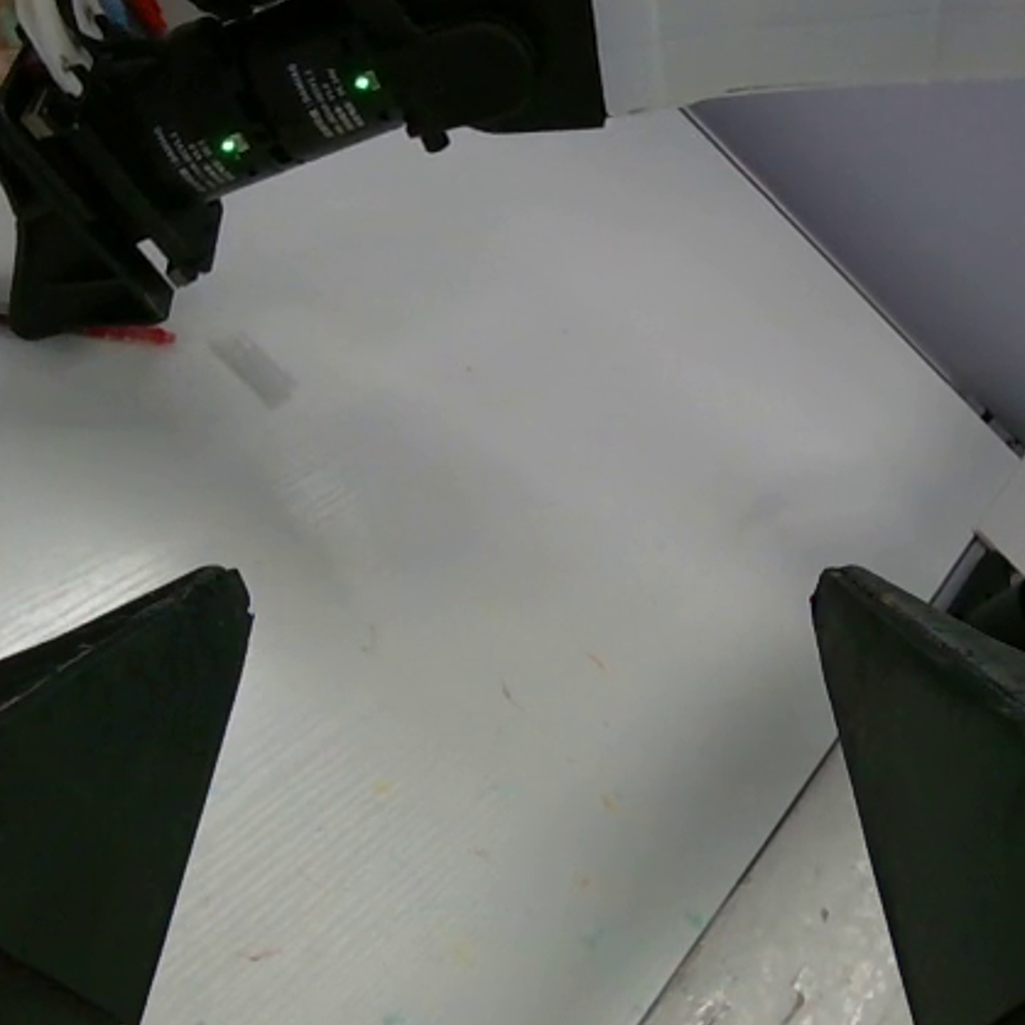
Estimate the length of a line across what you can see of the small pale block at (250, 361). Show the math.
True span ≈ 4.6 cm
Edge pixels: (224, 335), (288, 399)
Span in pixels = √((288 − 224)² + (399 − 335)²) = 91 px
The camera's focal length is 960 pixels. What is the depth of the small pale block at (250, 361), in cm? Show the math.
Depth = focal length × true span ÷ span in pixels = 960 × 4.6 ÷ 91 = 48.5 cm
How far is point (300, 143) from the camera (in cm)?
35.4
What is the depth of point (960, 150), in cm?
75.7
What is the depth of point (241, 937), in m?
0.34
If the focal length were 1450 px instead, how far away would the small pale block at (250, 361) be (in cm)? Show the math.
Depth = focal length × true span ÷ span in pixels = 1450 × 4.6 ÷ 91 = 73.3 cm
